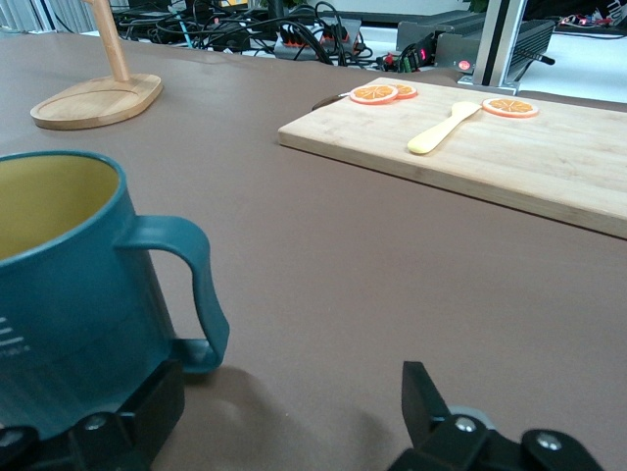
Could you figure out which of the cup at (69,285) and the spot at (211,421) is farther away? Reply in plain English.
As for the cup at (69,285) and the spot at (211,421), the farther away is the spot at (211,421).
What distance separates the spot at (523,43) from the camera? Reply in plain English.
The z-distance from the camera to the spot at (523,43) is 0.622 meters.
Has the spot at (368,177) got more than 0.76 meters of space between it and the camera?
no
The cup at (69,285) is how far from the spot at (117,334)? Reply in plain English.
Measured in 3D, the distance from the spot at (117,334) to the cup at (69,285) is 0.032 meters.
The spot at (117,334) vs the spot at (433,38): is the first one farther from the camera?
no
